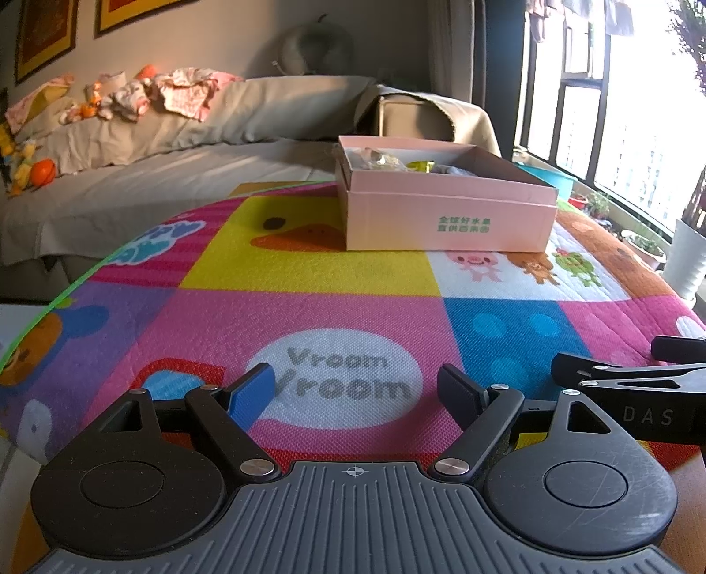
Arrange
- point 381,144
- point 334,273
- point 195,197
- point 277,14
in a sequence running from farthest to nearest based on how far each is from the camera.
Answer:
point 277,14
point 195,197
point 381,144
point 334,273

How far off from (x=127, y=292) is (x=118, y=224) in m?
0.731

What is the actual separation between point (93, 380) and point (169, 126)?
140.0cm

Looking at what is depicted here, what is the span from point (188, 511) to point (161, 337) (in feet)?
0.532

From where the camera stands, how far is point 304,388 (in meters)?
0.156

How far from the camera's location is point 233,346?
0.177 meters

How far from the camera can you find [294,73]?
1156 millimetres

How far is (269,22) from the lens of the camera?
3.605 ft

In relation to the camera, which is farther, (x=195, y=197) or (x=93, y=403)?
(x=195, y=197)

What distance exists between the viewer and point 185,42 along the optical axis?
43.40 inches

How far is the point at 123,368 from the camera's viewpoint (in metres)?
0.152

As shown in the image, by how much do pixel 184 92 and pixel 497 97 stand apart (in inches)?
48.55

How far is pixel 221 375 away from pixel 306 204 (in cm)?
24.9

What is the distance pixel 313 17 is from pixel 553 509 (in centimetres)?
165.9

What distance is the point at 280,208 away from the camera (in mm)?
354

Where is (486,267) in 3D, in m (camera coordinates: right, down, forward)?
(0.112, -0.021, 0.264)

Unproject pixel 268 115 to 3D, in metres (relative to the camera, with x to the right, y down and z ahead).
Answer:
(-0.339, -0.698, 1.146)

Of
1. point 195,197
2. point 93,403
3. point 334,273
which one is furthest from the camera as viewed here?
point 195,197

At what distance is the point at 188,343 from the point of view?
176 mm

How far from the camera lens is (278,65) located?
3.790 feet

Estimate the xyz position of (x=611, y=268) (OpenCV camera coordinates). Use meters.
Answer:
(0.267, -0.024, 0.266)

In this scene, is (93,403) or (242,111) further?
(242,111)

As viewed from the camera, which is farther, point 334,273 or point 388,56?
point 388,56
